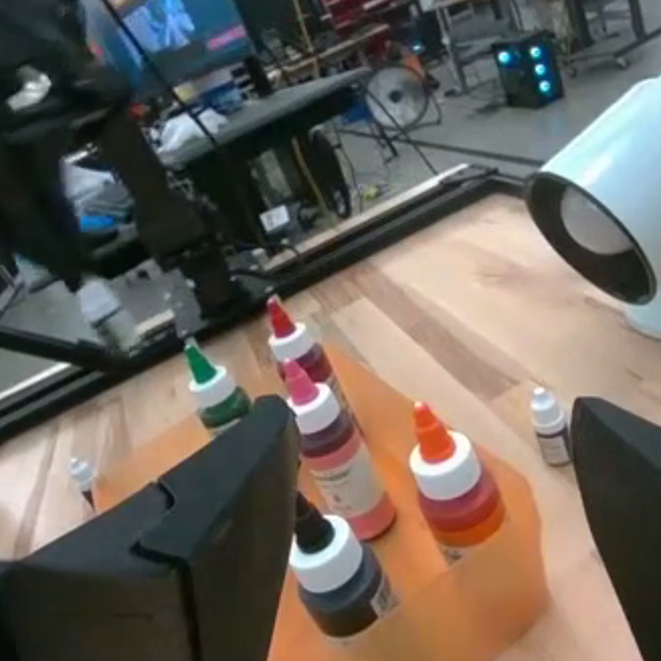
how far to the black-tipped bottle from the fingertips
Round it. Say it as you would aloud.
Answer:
Seventeen centimetres.
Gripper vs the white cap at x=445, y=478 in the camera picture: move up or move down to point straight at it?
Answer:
Down.
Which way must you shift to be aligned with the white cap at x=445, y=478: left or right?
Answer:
Right.
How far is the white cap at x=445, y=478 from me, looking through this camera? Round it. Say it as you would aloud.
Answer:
Twenty-seven centimetres.
